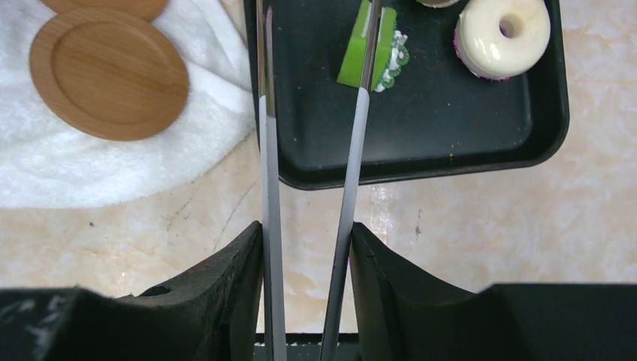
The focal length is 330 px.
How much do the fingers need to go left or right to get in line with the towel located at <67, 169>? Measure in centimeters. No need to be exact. Left by 17 centimeters
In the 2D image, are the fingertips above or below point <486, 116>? Below
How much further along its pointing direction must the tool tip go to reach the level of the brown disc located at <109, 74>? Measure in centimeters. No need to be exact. About 11 centimeters
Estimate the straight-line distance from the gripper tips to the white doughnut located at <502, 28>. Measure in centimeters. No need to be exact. About 22 centimeters
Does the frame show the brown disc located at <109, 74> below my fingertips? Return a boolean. False
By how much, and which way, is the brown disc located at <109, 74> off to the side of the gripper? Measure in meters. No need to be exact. Left by 0.13 meters
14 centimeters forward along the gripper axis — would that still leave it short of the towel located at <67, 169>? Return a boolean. False
